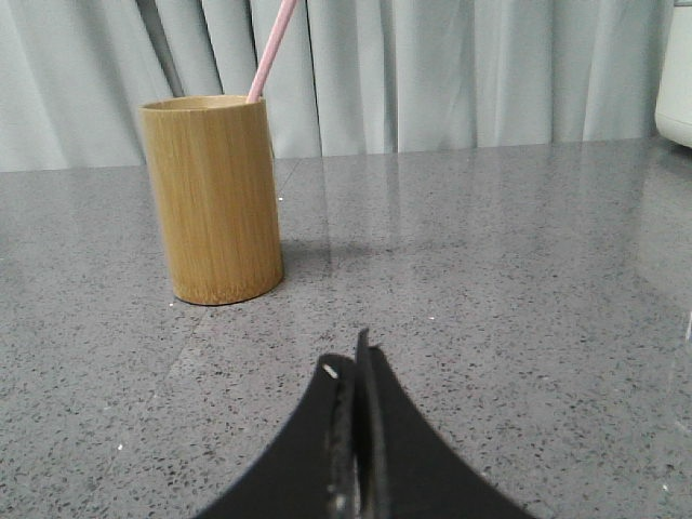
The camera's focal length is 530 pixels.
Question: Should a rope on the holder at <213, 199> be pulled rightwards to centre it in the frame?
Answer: Yes

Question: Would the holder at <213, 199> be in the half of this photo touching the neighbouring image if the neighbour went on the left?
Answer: Yes

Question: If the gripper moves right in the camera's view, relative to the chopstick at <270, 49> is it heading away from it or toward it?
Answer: Away from it

